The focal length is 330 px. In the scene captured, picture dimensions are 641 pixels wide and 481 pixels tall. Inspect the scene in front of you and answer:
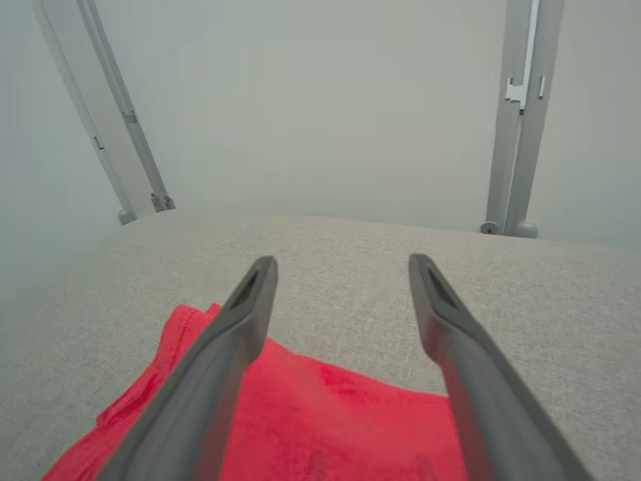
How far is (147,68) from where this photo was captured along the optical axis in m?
0.87

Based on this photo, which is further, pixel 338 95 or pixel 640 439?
pixel 338 95

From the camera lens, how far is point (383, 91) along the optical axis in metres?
0.62

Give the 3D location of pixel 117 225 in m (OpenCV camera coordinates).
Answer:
(-0.625, -0.047, 1.024)

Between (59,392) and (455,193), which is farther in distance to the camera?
(455,193)

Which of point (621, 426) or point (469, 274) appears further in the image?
point (469, 274)

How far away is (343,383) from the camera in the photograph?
220mm

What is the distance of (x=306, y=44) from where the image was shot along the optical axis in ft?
2.12

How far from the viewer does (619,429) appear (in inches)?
6.84

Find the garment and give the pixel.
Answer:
(317, 421)

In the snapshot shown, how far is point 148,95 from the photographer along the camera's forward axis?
3.004 feet

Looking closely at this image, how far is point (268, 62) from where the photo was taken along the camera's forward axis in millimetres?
702

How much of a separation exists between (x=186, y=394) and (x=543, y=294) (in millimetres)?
303

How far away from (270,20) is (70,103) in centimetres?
62.2

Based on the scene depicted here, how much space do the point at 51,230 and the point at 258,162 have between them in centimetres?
57.8

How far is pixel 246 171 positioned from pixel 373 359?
0.74 meters

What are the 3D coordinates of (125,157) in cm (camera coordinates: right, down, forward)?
(-60.6, -25.9, 103.0)

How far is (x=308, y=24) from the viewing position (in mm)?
624
